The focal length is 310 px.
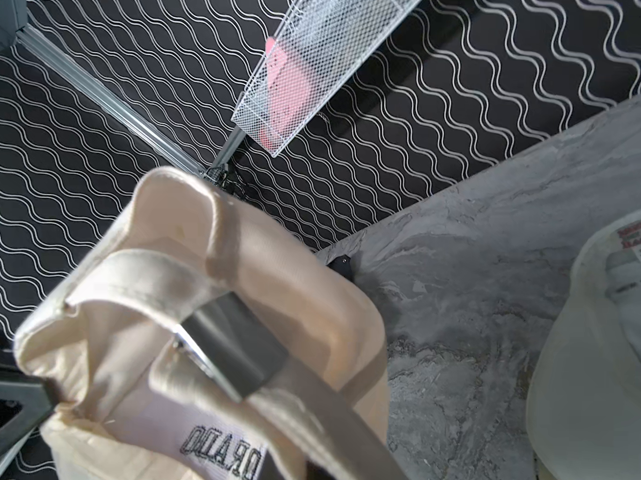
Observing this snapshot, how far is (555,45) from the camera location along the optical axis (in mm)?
460

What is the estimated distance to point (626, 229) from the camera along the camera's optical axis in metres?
0.262

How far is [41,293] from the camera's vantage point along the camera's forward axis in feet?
2.072

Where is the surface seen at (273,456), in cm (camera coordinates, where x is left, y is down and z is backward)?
(1.1, 4.6, -7.0)

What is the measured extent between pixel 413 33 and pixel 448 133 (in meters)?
0.178

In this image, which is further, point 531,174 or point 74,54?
point 74,54

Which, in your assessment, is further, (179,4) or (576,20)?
(179,4)

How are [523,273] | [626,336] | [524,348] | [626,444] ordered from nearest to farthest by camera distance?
[626,444]
[626,336]
[524,348]
[523,273]

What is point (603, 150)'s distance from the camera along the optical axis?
0.435m

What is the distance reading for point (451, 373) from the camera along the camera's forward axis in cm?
41.2

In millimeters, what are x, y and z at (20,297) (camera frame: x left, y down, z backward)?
(625, 112, -610)

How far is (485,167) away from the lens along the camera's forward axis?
0.624 metres

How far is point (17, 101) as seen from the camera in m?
0.695

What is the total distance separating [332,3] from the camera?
0.401 m

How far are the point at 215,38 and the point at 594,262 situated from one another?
0.691 m

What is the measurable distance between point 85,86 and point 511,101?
3.233 ft

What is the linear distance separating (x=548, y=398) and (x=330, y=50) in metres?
0.439

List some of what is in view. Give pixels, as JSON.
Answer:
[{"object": "metal buckle", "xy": [186, 348]}]
